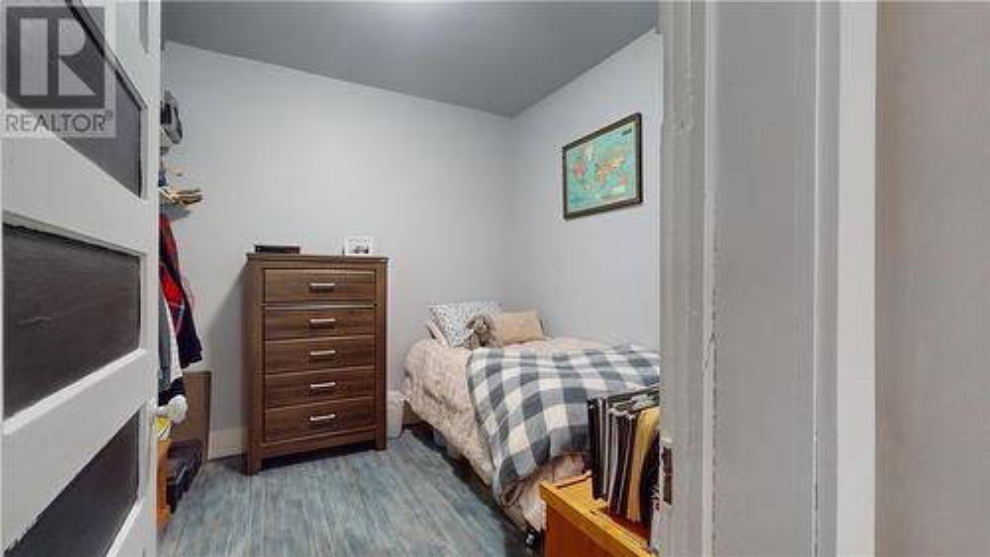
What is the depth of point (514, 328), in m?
2.996
